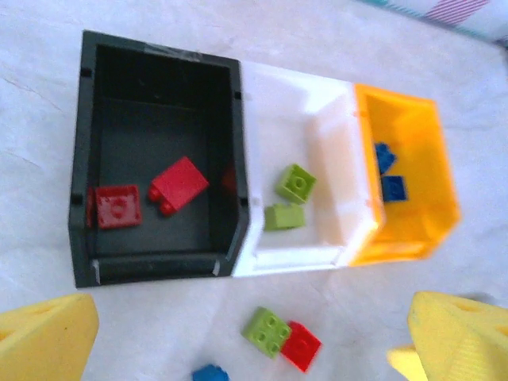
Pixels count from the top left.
Q1. Would a positive result for the width of the red lego @ (180, 182) minus the width of the black container @ (157, 105) indicate a calculation mistake?
A1. yes

Q2. If the photo were mistakenly rotated 180 degrees and then flipped top-to-bottom, which side of centre would the blue brick @ (392, 184) be on, left or right?
A2. left

Q3. Is the red lego @ (180, 182)'s center x pixel coordinate greater than the blue brick @ (392, 184)'s?
A3. no

Q4. If a gripper can open just wide enough to grasp the red lego @ (180, 182), can it open wide enough to grasp the black container @ (157, 105)?
A4. no

